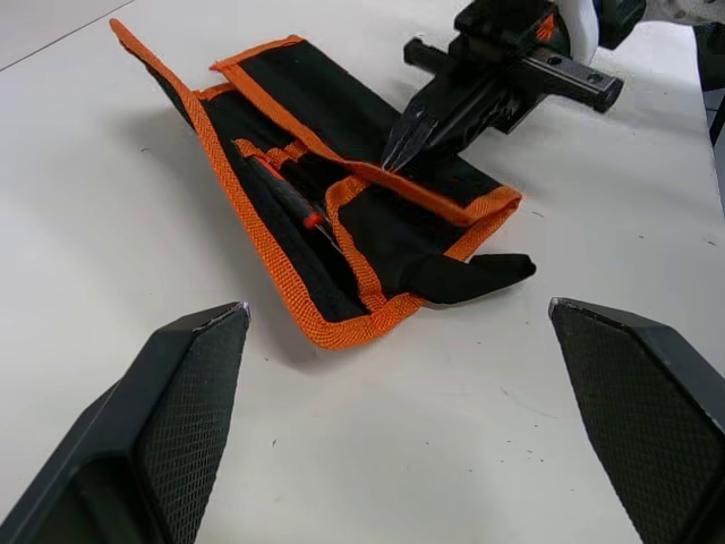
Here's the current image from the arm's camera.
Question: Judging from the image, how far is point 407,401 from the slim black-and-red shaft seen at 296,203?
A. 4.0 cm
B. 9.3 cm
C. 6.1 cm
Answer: B.

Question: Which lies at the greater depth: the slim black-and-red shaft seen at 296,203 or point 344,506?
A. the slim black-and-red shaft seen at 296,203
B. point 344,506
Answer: A.

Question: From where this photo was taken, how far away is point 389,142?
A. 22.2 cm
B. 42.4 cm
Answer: A.

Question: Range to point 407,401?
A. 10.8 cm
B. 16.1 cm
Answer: B.

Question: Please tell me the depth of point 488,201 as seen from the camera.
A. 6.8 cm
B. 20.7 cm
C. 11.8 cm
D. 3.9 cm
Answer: B.

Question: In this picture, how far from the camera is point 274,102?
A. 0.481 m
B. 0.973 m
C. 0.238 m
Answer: C.

